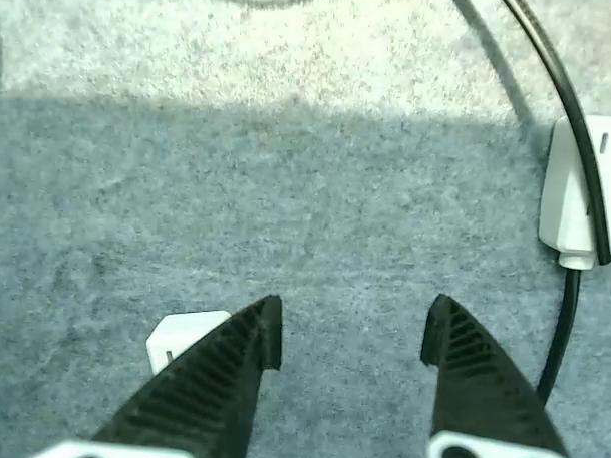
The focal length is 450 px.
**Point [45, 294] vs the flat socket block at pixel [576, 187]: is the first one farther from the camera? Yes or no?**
yes

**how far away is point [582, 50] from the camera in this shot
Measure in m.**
0.169 metres

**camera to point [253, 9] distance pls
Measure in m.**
0.172 metres

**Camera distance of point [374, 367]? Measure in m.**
0.193 metres

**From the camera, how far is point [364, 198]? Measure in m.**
0.181 metres

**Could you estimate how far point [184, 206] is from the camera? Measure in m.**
0.185 metres

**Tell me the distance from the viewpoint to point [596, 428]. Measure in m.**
0.194 metres

